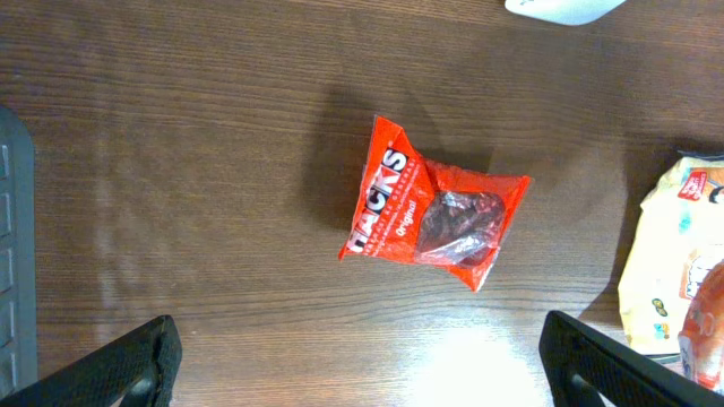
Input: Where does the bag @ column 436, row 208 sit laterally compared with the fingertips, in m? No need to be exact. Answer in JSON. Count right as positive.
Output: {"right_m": 0.06}
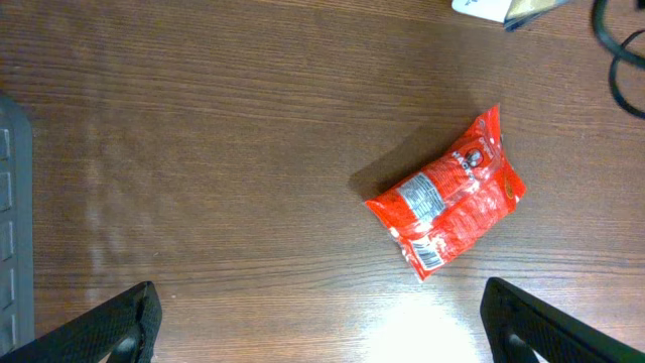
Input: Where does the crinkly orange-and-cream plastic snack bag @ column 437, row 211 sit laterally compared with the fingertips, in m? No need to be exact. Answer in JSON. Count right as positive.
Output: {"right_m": 0.11}
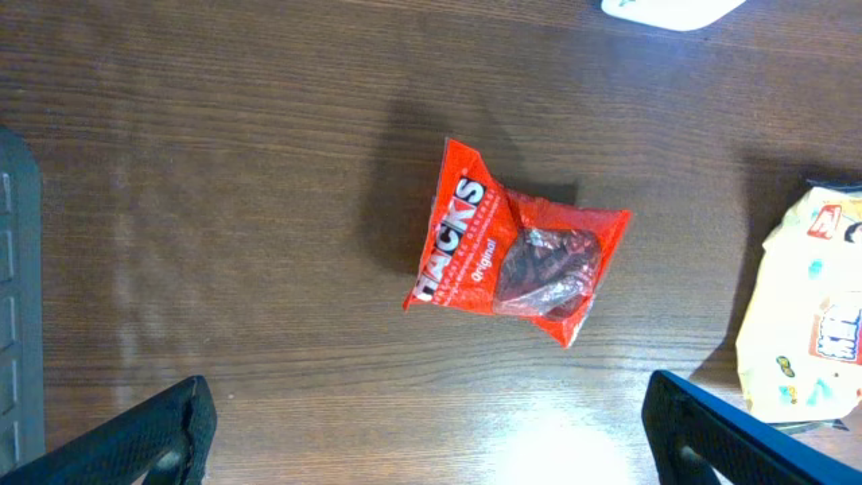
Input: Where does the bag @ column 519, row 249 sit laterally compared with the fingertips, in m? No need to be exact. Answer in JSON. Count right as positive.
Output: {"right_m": 0.06}
